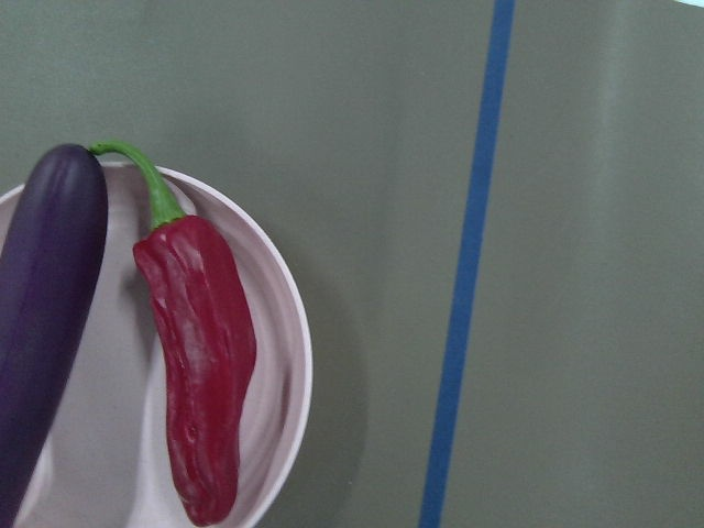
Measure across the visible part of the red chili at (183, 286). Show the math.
Actual size ≈ 15.3 cm
Opposite edges: (154, 167), (236, 496)
Size in pixels = √((236 - 154)² + (496 - 167)²) = 339 px
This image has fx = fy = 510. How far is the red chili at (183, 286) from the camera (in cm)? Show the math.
Depth = focal length × actual size / size in pixels = 510 × 15.3 / 339 = 23.0 cm
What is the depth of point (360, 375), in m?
0.248
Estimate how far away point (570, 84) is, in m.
0.261
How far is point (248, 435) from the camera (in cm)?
24.3
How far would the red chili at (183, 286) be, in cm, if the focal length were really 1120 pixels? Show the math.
Depth = focal length × actual size / size in pixels = 1120 × 15.3 / 339 = 50.5 cm
